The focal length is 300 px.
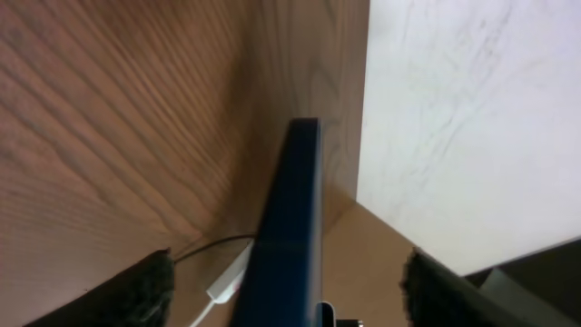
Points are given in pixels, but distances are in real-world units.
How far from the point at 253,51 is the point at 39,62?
6.03 inches

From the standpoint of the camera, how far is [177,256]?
367mm

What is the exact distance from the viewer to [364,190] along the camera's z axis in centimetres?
85.4

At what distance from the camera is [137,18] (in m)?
0.177

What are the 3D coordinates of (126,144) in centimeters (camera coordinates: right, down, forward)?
(-12.6, -1.5, 22.2)

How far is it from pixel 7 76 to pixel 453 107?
0.431 metres

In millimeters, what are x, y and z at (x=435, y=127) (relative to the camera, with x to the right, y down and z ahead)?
(215, -55, 443)

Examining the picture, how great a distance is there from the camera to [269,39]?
26.7 cm

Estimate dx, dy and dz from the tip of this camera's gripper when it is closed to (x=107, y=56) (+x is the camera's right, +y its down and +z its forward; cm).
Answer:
(-11.1, -9.9, 8.2)

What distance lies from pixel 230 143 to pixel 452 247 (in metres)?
0.645

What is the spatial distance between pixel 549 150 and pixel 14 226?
1.647 feet

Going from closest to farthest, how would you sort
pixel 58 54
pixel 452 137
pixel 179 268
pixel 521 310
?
pixel 58 54 → pixel 179 268 → pixel 452 137 → pixel 521 310

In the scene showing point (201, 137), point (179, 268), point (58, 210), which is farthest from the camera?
point (179, 268)

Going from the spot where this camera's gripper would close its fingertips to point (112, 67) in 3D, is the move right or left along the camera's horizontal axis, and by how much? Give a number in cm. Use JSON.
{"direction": "left", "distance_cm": 11.2}

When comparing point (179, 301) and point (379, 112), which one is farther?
point (379, 112)

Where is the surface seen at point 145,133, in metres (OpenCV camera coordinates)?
(-0.115, -0.023, 0.229)

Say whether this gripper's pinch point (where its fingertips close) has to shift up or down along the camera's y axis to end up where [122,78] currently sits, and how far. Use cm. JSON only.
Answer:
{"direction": "up", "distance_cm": 8.9}

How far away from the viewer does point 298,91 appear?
0.352 meters

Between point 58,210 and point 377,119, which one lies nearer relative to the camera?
point 58,210

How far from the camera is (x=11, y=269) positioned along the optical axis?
0.693 ft

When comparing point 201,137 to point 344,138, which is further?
point 344,138

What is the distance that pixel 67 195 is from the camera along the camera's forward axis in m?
0.210

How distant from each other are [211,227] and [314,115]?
0.207 metres

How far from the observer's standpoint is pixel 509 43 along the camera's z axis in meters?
0.278

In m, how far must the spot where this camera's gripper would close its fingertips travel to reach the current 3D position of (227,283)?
0.442

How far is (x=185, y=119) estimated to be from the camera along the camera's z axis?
25.0cm

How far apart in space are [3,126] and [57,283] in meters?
0.159
